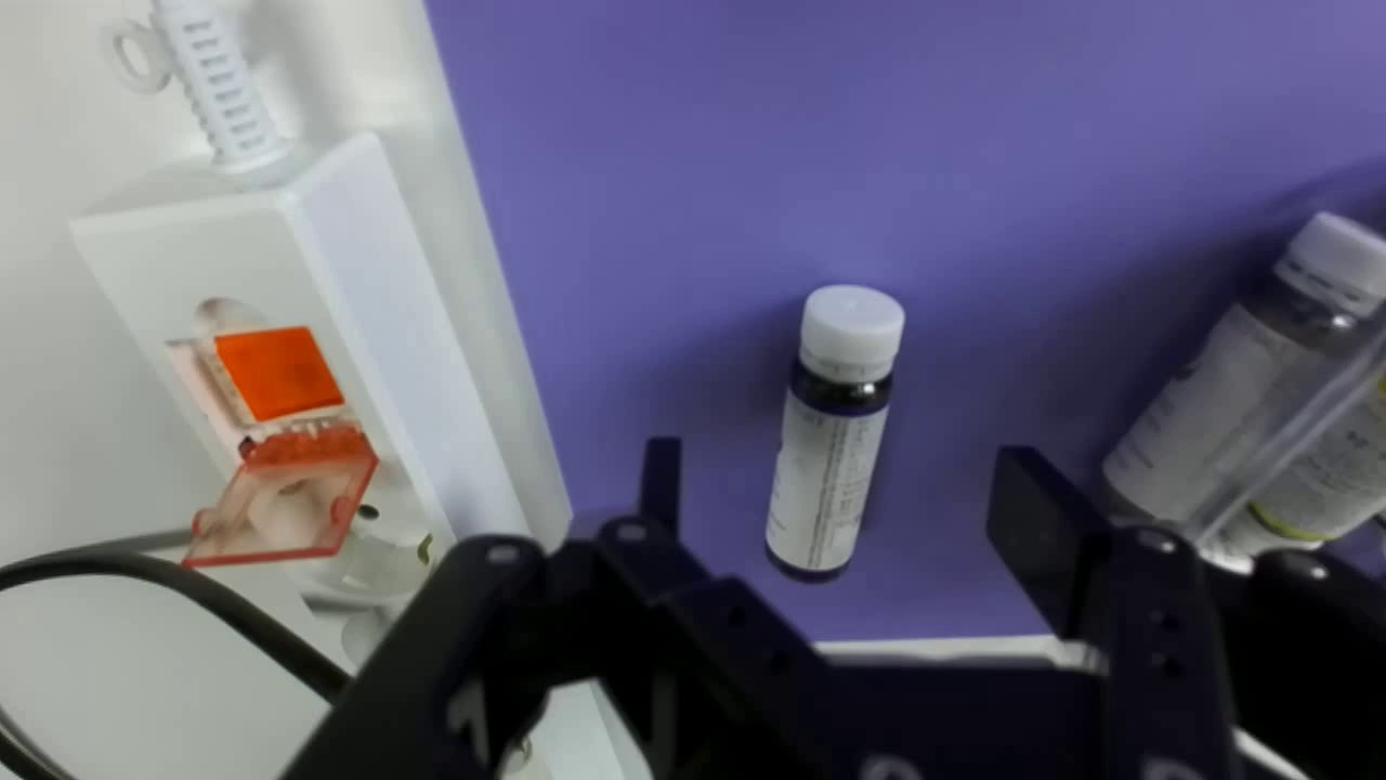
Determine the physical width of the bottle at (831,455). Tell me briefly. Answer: Probably around 24 mm.
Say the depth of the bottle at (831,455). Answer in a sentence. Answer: That's 192 mm.
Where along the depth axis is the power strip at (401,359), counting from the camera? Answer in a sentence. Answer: It's roughly 174 mm from the lens.
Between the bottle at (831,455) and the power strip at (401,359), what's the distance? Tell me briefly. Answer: Straight line: 101 mm.
